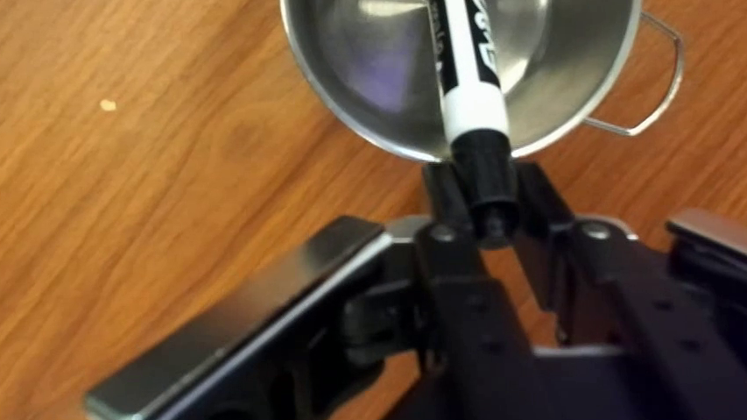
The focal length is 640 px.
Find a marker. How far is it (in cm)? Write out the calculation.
Location: (474, 110)
Endpoints: (437, 81), (497, 72)
Apparent span = √((497 - 437)² + (81 - 72)²) = 61 px
Actual span ≈ 1.6 cm
Depth = focal length × actual span / apparent span = 640 × 1.6 / 61 = 16.8 cm
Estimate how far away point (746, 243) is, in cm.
12.1
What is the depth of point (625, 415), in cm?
8.4
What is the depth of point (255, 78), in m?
0.234
